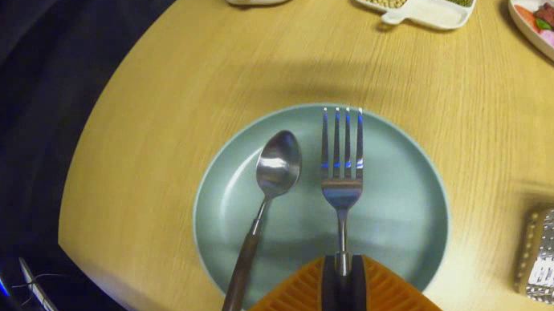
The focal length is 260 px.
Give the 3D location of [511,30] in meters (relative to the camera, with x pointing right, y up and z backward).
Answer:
(0.298, 0.207, -0.208)

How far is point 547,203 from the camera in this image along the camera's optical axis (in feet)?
0.456

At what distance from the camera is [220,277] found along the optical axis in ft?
0.645

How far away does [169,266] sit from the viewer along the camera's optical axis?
246mm

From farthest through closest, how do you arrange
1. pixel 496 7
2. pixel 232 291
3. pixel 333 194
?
pixel 496 7, pixel 232 291, pixel 333 194

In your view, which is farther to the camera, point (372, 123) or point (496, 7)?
point (496, 7)

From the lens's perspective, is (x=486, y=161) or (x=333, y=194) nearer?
(x=333, y=194)

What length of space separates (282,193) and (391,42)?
22.8cm

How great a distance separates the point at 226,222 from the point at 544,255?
27.9cm

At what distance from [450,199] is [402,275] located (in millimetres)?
84

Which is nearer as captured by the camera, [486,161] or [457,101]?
[486,161]

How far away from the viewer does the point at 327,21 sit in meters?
0.298

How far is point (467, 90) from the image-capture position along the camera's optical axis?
0.206 m

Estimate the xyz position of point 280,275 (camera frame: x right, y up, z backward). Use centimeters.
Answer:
(-0.3, -11.4, -20.0)

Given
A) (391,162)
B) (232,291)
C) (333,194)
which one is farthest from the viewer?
(391,162)

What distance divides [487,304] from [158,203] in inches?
13.65

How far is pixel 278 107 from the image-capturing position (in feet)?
0.874

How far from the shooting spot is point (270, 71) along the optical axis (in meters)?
0.289

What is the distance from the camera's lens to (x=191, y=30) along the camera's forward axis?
38.2cm

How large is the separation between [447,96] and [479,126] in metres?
0.047

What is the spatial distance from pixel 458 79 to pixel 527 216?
0.175 m

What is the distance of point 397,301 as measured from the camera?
0.085 m

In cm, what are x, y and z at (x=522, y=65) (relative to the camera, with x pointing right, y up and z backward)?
(27.4, 12.9, -18.9)
